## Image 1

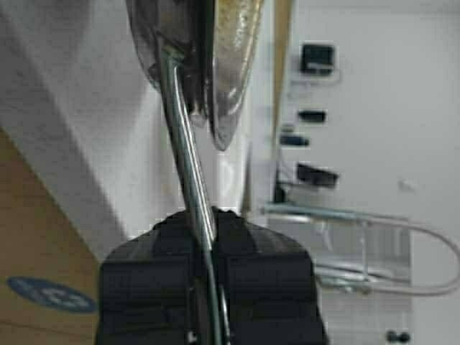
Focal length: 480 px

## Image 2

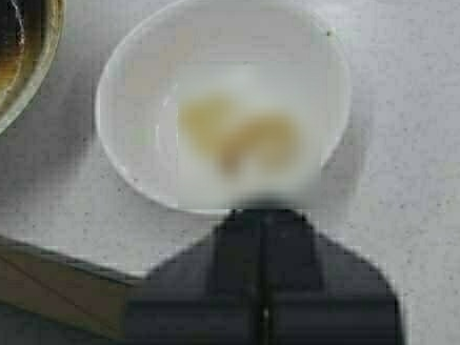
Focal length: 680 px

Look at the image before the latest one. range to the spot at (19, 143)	0.25 m
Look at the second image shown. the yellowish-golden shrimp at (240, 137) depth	0.40 m
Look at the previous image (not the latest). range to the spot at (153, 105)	0.33 m
